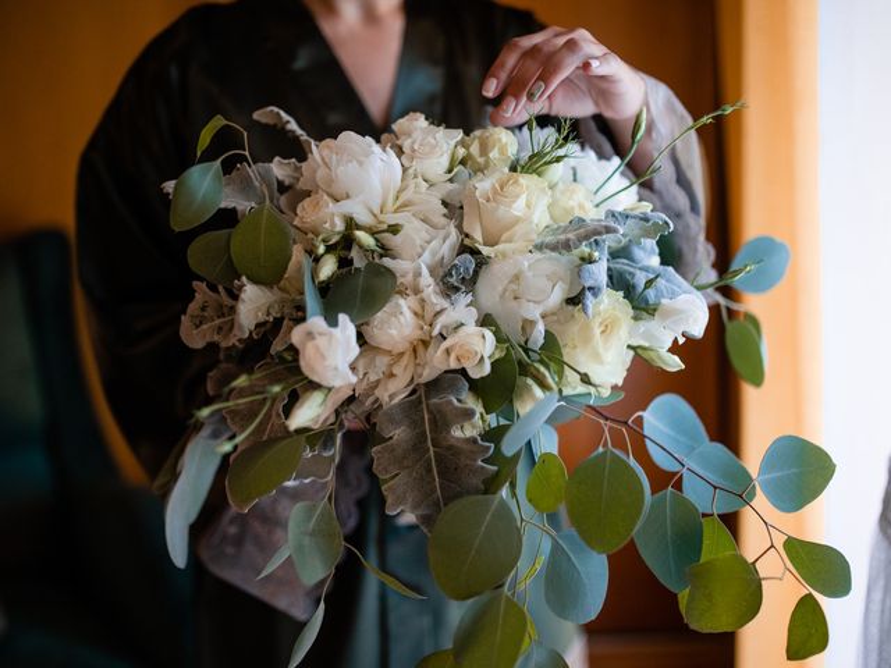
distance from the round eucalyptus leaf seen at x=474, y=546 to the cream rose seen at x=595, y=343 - 7 inches
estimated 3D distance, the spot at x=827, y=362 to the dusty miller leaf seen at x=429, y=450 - 20 inches
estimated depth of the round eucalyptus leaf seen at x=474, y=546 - 37 inches
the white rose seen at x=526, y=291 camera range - 40 inches
